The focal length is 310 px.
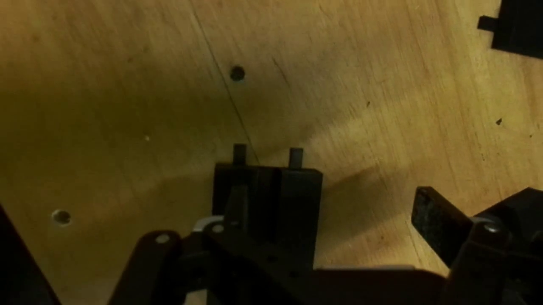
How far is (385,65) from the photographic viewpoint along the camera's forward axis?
0.196m

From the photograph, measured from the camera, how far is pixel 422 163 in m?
0.210

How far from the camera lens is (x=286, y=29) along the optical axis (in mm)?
184

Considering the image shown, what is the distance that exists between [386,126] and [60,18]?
0.197m

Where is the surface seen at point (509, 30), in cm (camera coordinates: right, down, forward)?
(15.1, -7.9, 19.9)

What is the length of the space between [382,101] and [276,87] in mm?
69

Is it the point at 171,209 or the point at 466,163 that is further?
the point at 466,163

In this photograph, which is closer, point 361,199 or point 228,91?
point 228,91

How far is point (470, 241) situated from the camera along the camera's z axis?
101 millimetres

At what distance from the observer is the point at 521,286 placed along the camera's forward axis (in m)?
0.114

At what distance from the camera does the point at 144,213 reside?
0.188 m

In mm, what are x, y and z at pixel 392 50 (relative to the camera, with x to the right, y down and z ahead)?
(75, -65, 195)

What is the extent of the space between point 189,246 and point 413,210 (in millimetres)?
114

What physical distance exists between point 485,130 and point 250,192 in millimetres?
166

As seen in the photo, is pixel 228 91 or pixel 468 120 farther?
pixel 468 120

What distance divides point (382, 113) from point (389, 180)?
0.148 ft

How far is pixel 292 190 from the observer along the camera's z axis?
0.612 ft

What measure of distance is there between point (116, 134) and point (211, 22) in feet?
0.277

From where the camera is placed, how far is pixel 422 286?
0.088 m

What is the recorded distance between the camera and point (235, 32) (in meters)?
0.180

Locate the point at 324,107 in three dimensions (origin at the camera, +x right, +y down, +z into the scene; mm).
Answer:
(32, -29, 194)
